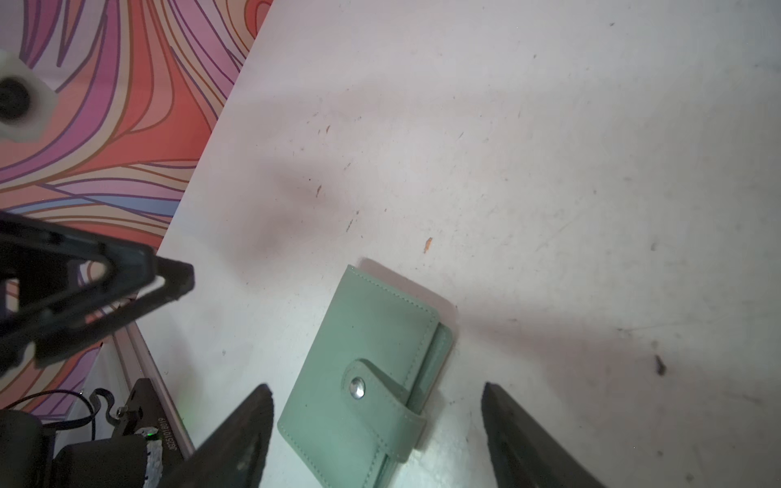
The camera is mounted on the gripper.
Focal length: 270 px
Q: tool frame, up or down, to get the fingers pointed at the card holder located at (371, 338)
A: down
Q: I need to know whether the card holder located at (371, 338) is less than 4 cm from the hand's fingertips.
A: no
